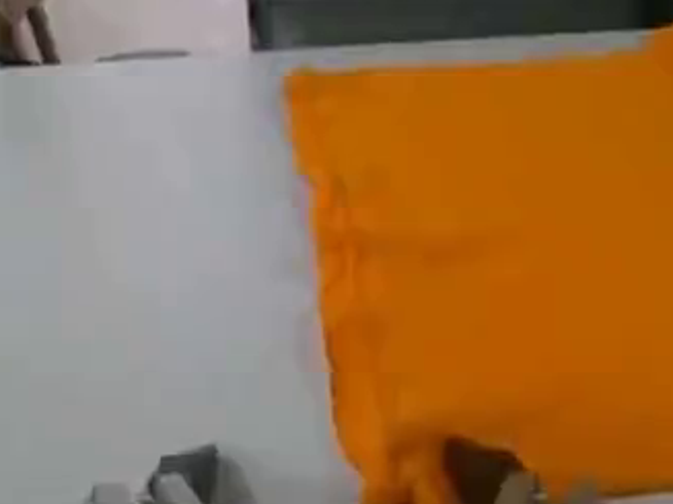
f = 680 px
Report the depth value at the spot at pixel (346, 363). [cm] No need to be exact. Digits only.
27
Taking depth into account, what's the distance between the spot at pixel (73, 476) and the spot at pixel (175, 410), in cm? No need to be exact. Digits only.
4
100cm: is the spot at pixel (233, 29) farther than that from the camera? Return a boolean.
true
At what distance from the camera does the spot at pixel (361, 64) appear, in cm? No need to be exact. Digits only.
59
